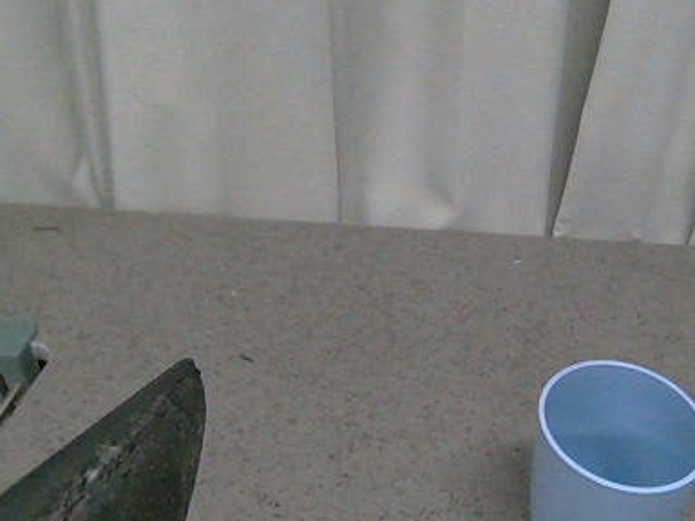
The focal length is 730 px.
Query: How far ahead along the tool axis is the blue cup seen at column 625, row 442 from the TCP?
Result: Measured along the approach axis, the fingertips are short of the blue cup seen at column 625, row 442 by 7.9 inches.
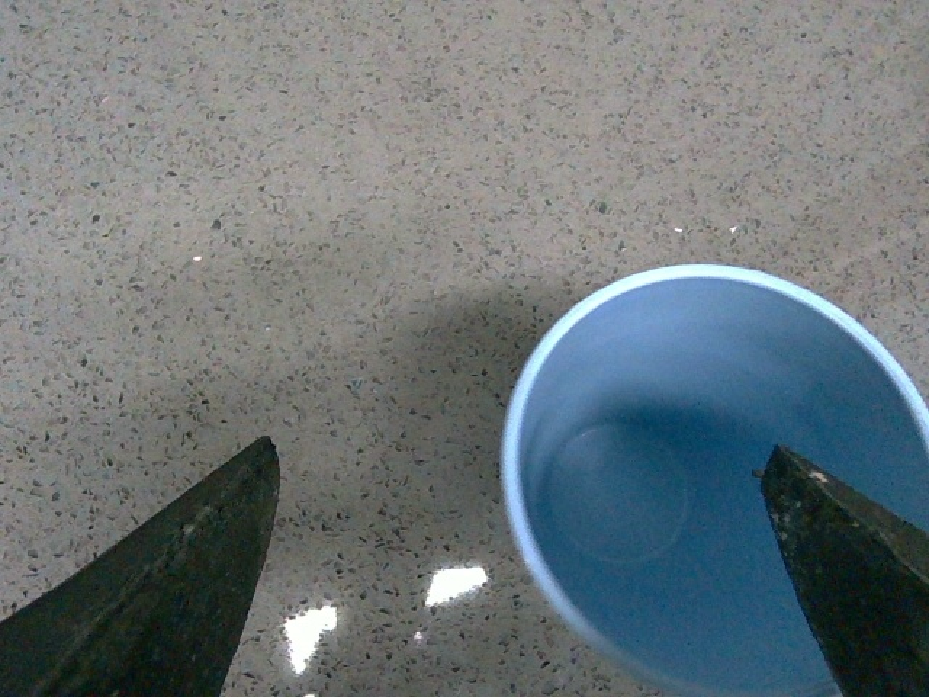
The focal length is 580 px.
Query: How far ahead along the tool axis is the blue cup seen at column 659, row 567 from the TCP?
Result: Measured along the approach axis, the fingertips are short of the blue cup seen at column 659, row 567 by 1.9 inches.
